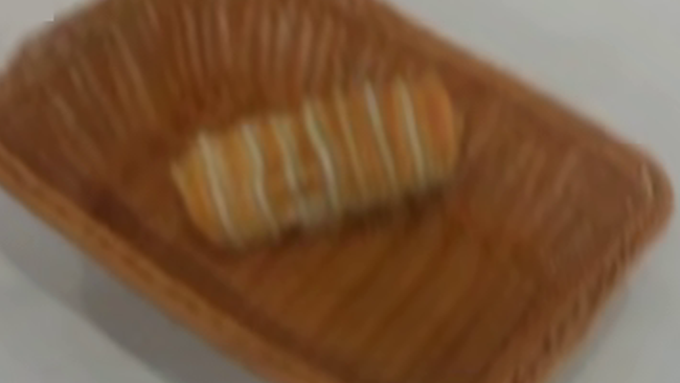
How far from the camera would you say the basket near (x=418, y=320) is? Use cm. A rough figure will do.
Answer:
~59 cm
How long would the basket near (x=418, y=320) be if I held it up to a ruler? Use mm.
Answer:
~291 mm
